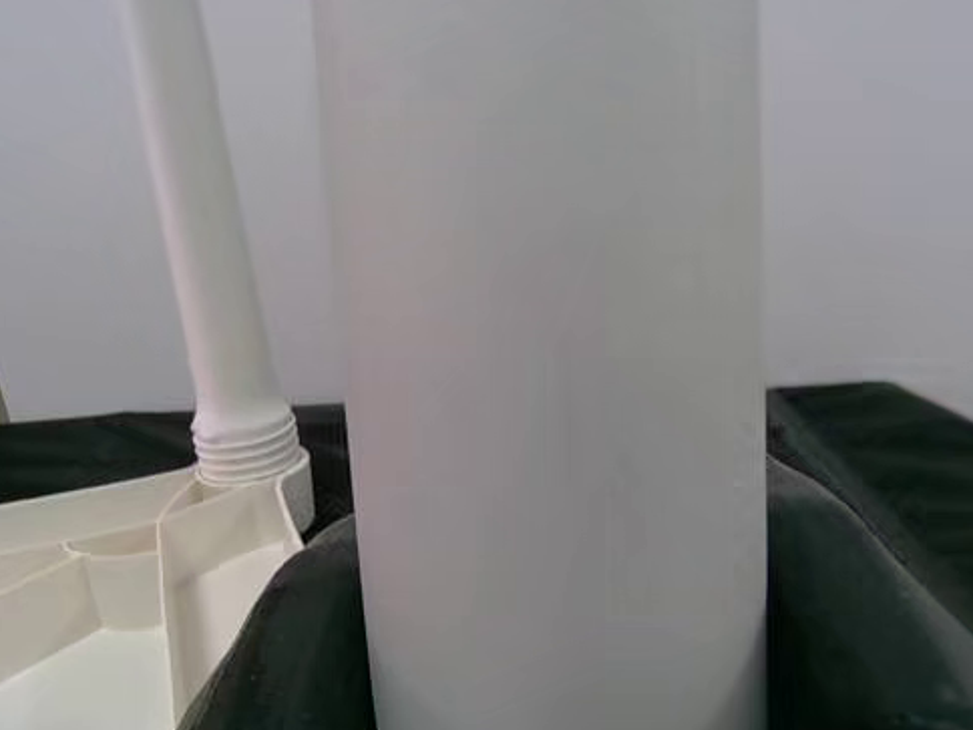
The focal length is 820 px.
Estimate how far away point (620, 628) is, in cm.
6.0
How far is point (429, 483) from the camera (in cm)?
6.2
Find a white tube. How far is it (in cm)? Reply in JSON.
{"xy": [541, 133], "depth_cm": 5.7}
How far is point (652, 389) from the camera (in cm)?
5.9
